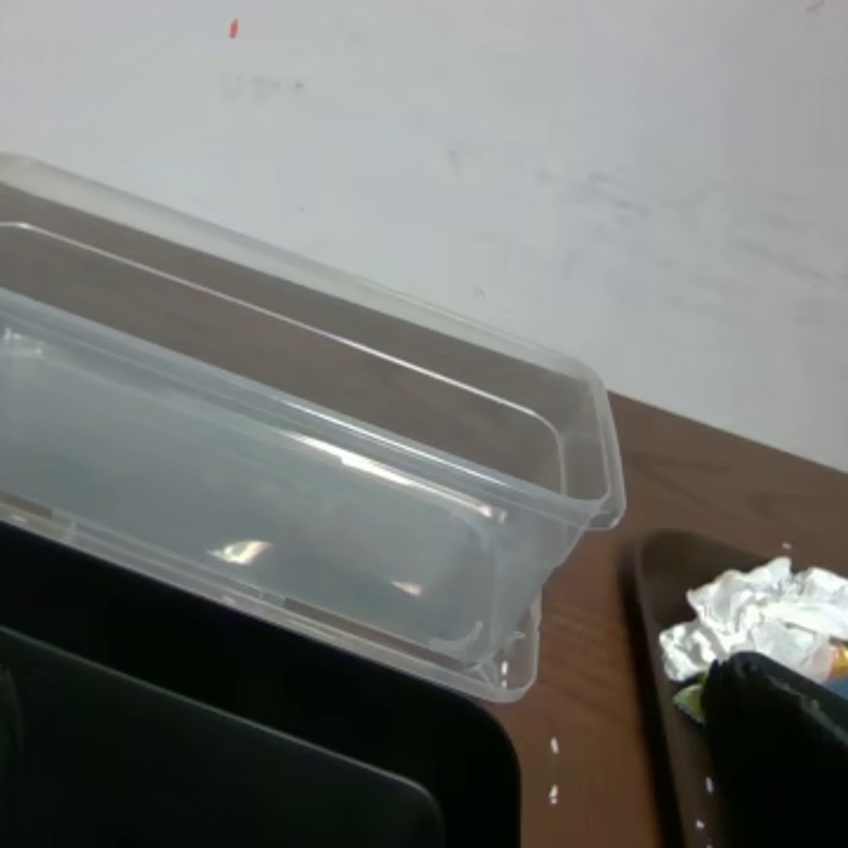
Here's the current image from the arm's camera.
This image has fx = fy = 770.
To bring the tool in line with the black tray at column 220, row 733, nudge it left.
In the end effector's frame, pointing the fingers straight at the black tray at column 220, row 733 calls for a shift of 1.9 inches to the left and 5.7 inches down.
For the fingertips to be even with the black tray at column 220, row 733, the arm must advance 4.9 inches.
